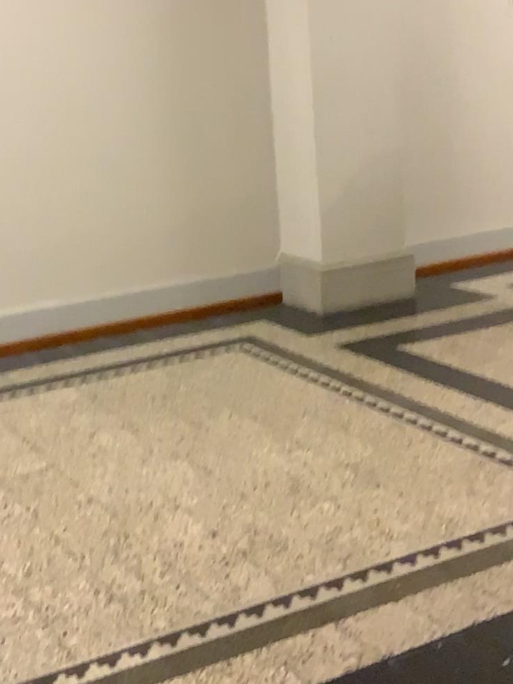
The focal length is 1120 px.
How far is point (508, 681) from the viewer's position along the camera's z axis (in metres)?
2.57

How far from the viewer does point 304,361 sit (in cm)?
493

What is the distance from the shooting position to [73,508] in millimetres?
3545

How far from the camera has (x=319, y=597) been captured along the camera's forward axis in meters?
2.95

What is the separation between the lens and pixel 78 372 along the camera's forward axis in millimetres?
4963

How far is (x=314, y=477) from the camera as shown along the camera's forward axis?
3.72 meters

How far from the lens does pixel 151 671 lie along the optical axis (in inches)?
104

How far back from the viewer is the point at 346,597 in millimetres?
2953

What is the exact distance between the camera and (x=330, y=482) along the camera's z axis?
12.0 ft
